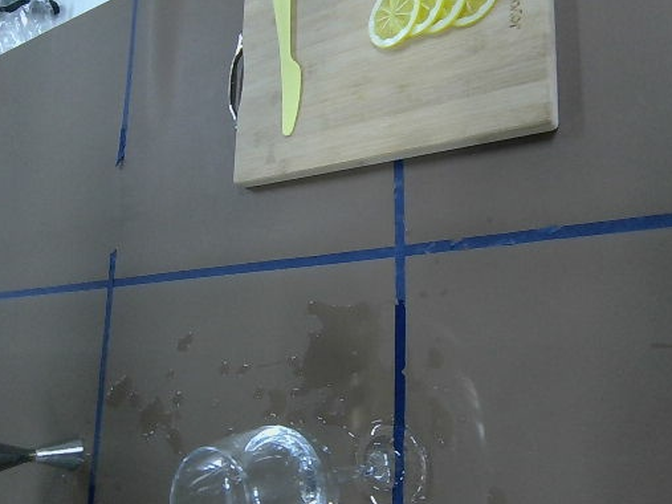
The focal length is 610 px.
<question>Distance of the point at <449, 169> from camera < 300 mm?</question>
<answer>no</answer>
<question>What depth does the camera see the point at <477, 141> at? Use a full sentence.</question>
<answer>The point at <477, 141> is at a depth of 493 mm.</answer>
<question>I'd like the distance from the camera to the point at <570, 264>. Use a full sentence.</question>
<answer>The estimated depth of the point at <570, 264> from the camera is 443 mm.</answer>
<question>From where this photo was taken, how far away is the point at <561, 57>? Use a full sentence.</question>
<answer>The range from the camera to the point at <561, 57> is 476 mm.</answer>
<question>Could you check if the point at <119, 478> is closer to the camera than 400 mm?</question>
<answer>no</answer>
